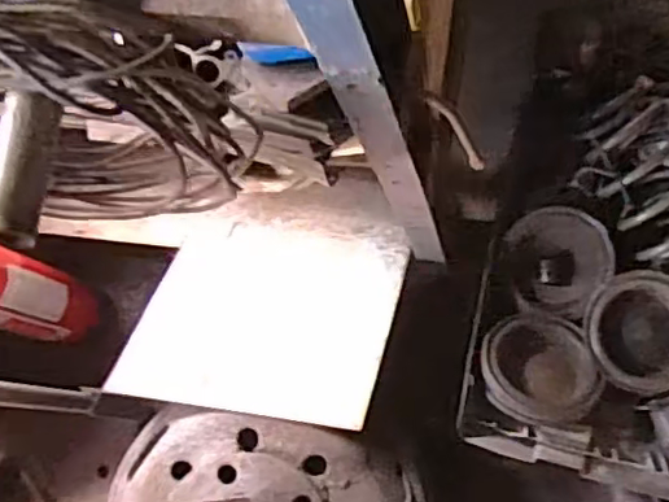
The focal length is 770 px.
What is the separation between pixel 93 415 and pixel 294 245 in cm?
42.8

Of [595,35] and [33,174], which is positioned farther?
[595,35]

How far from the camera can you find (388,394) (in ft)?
3.89

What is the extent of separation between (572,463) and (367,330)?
0.39m

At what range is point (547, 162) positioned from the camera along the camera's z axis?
4.434ft

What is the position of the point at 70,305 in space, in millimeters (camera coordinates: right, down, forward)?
(-461, 105, 1473)

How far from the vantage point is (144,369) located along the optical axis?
1217mm

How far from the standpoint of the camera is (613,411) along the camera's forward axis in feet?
4.01

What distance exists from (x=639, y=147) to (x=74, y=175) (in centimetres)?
87.9

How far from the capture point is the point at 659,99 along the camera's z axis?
125.1 cm

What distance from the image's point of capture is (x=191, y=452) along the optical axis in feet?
3.78

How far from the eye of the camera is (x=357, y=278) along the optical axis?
1.31 metres

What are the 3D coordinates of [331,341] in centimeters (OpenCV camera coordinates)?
(0.1, 14.8, 123.7)

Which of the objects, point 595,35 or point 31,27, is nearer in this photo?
point 31,27

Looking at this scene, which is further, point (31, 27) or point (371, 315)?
point (371, 315)

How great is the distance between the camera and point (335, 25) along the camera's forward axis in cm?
58.2

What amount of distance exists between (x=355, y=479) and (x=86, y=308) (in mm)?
667

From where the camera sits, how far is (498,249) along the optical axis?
1.36 m

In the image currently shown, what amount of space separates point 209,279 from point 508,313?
0.51 meters

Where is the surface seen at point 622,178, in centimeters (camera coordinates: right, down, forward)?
(48.9, -12.1, 126.5)

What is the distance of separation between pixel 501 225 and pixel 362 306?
30.5cm
